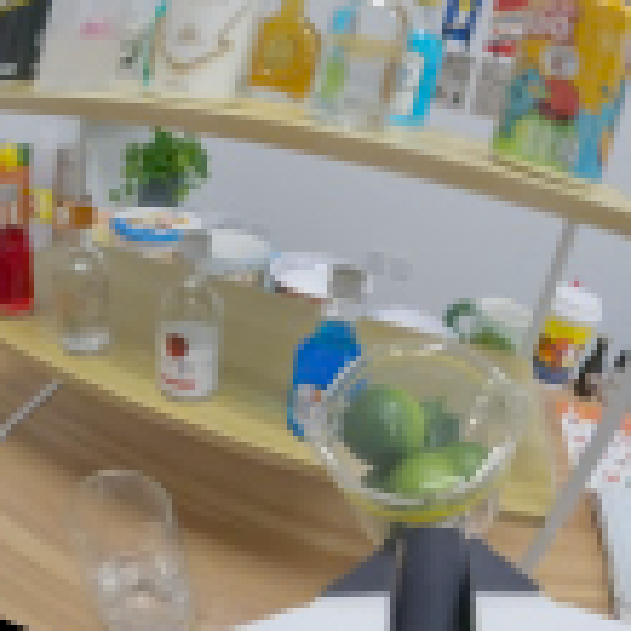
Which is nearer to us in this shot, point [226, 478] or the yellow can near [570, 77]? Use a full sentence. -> Looking at point [226, 478] and the yellow can near [570, 77], the camera sits closer to the yellow can near [570, 77].
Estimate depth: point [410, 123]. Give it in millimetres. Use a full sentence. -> Point [410, 123] lies at roughly 298 millimetres from the camera.
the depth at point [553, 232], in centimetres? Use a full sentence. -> Point [553, 232] lies at roughly 187.7 centimetres from the camera.
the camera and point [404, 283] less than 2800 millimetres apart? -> yes
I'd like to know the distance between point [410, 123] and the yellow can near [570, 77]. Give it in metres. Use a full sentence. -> A string stretched from point [410, 123] to the yellow can near [570, 77] would measure 0.139 metres.
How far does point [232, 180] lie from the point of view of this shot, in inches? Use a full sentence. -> The distance from the camera to point [232, 180] is 86.2 inches.
